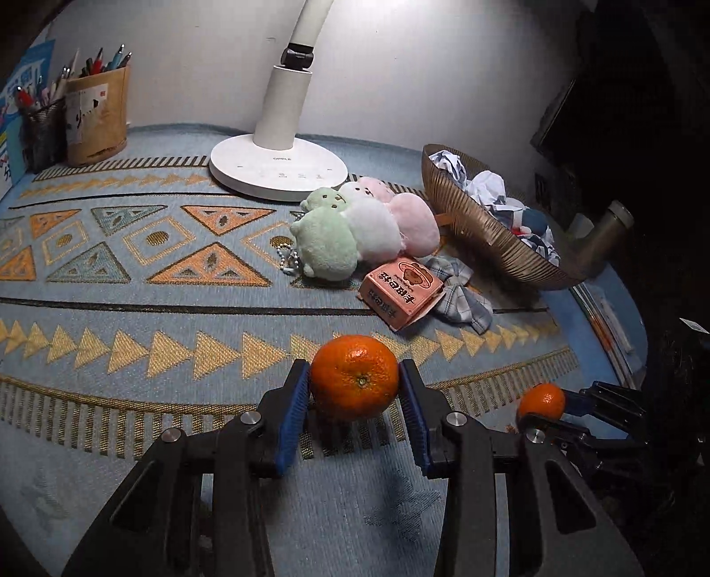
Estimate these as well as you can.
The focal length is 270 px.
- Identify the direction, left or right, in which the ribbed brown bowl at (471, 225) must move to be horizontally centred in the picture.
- left
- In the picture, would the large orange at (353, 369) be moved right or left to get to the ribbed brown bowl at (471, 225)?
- right
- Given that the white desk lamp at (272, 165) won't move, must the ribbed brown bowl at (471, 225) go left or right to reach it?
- left
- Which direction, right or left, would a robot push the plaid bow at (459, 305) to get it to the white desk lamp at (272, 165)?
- left
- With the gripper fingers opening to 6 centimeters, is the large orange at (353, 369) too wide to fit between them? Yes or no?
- no
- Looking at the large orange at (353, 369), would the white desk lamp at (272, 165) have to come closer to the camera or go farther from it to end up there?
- closer
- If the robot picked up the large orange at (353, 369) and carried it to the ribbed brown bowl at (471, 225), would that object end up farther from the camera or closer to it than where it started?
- farther
